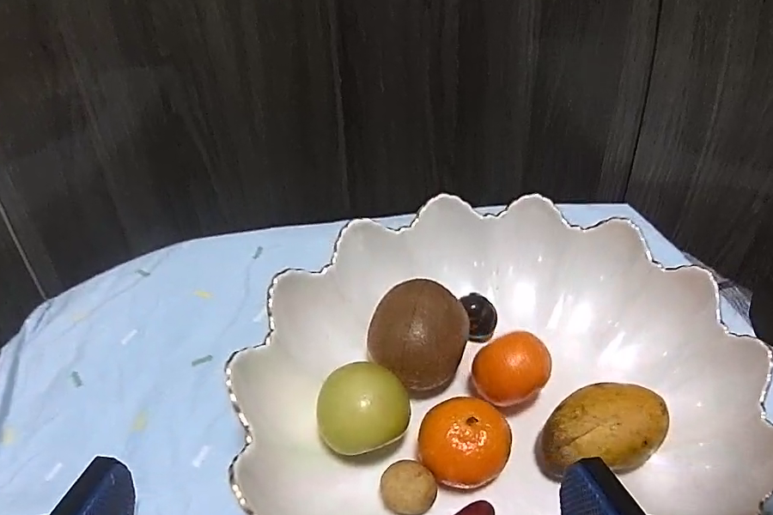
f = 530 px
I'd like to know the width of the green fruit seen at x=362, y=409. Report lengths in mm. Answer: 46
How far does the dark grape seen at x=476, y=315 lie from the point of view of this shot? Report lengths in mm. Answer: 312
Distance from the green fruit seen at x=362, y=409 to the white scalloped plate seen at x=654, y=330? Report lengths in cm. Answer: 18.9
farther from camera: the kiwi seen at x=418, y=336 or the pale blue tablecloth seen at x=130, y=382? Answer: pale blue tablecloth
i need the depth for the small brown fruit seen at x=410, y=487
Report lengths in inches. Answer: 9.3
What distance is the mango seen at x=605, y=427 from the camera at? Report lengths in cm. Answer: 23.6
